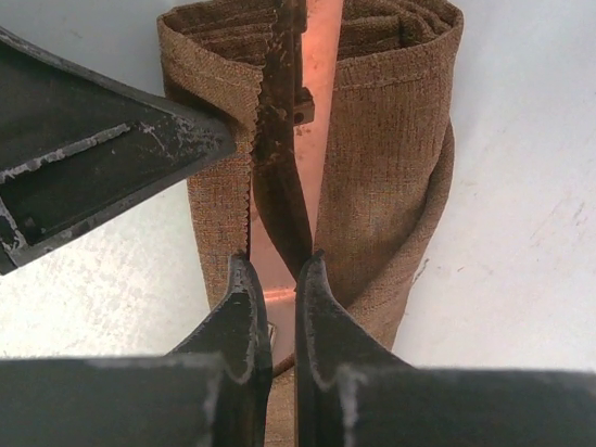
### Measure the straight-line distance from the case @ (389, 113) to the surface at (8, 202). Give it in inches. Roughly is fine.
5 in

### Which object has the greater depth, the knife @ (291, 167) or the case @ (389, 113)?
the case

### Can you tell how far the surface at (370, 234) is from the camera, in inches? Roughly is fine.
7 in

